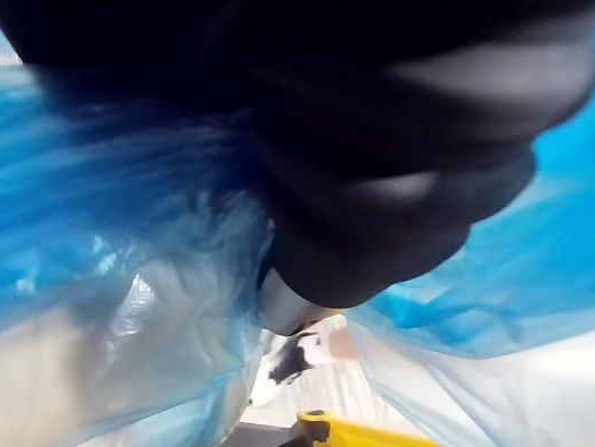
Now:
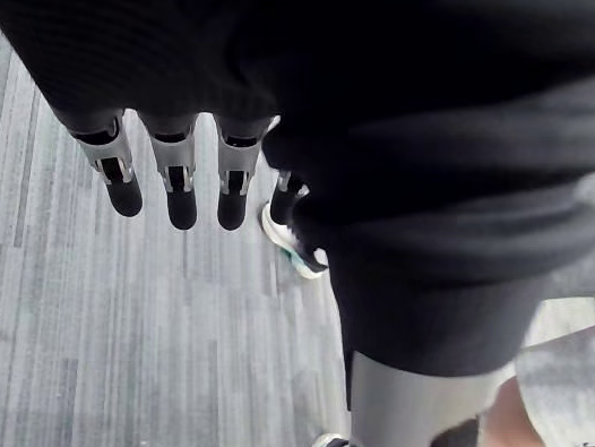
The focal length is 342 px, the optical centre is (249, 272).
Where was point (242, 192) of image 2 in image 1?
moved
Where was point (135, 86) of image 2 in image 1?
on the gripper
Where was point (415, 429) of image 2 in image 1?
moved
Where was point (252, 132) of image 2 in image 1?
moved
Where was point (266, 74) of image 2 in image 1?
on the gripper
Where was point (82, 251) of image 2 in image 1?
out of view
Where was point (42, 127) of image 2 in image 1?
out of view
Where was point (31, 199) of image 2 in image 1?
out of view
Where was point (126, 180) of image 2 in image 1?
moved
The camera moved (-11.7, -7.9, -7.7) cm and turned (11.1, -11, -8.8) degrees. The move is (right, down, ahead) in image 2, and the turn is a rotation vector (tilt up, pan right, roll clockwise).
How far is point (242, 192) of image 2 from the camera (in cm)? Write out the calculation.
In image 1: it moved, so can't triangulate
Depth ≈ 17.2 cm
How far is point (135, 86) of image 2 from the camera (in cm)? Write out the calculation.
In image 1: it moves with the camera, so can't triangulate
Depth ≈ 9.5 cm
